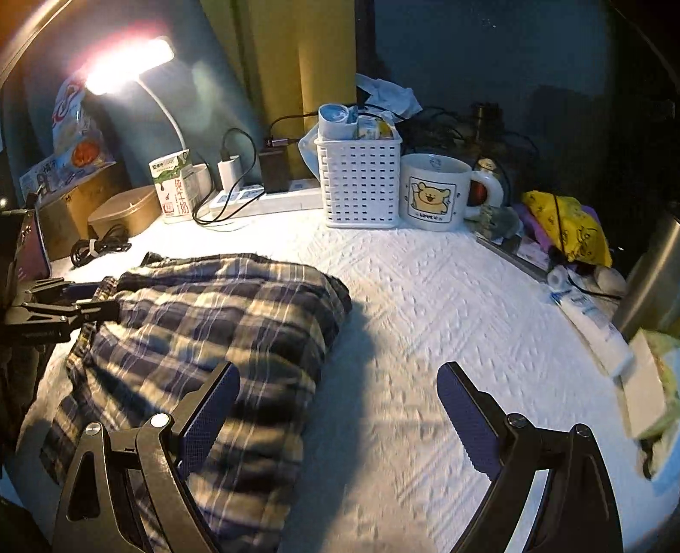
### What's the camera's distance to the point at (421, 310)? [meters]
0.221 meters

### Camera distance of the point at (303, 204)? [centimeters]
37.6 centimeters

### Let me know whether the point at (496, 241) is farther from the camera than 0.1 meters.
yes

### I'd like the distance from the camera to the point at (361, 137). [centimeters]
25.7 centimeters

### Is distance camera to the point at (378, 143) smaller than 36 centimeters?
yes

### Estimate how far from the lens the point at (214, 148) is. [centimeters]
36.2 centimeters

